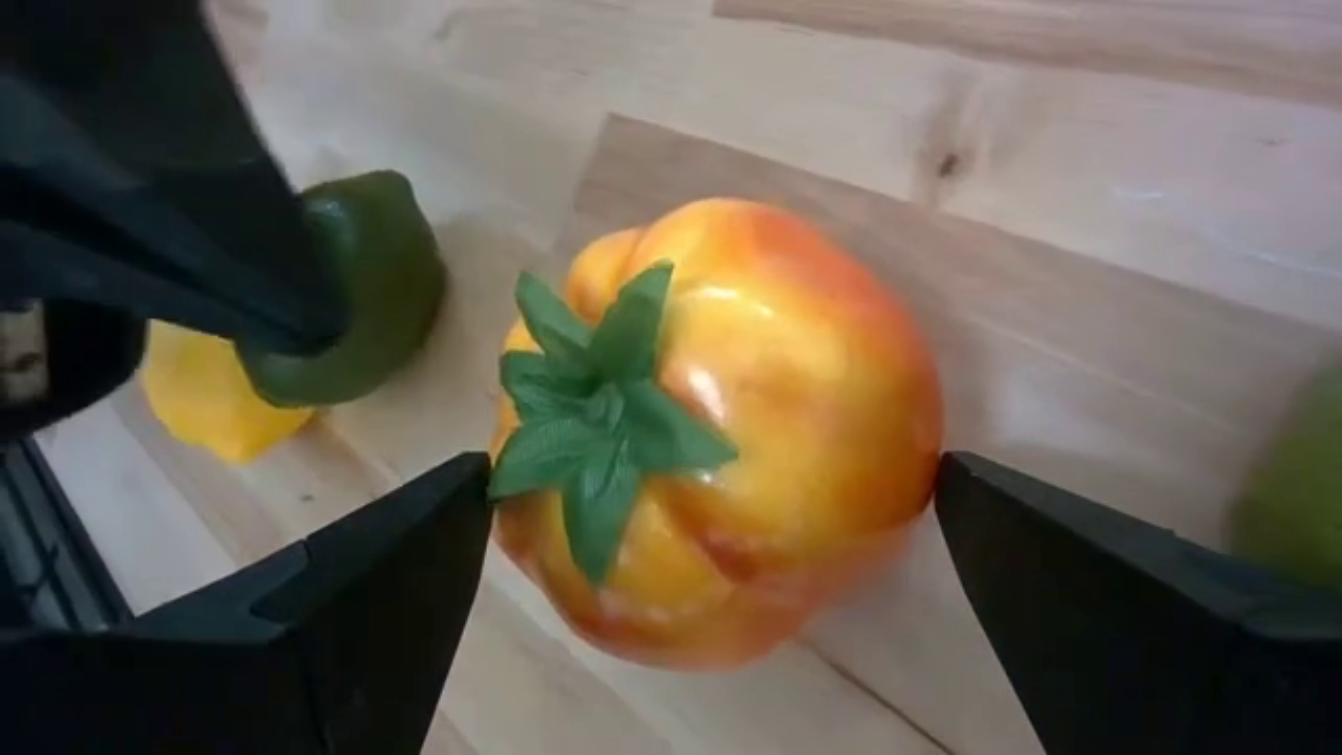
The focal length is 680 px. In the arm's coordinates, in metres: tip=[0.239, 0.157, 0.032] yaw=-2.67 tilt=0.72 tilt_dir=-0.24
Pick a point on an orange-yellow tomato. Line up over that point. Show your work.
Orange-yellow tomato: at (732, 483)
Spot straight below the gripper: (733, 488)
Offset right in the image ≈ 0.007 m
Offset up in the image ≈ 0.002 m
Image right, in the arm's axes = (cos(yaw), sin(yaw)) = (cos(-2.67), sin(-2.67)) = (-0.891, -0.454)
Image up, in the arm's axes = (-sin(yaw), cos(yaw)) = (0.454, -0.891)
Move = offset right × image right + offset up × image up = 0.007 × (-0.891, -0.454) + 0.002 × (0.454, -0.891) = (-0.005, -0.005) m
Goal = tip + move = (0.239, 0.157) + (-0.005, -0.005) = (0.234, 0.152) m
Length of the move = √((-0.005)² + (-0.005)²) = 0.007 m
Lined up to begin with (within 0.02 m)? 0.007 < 0.02, so yes
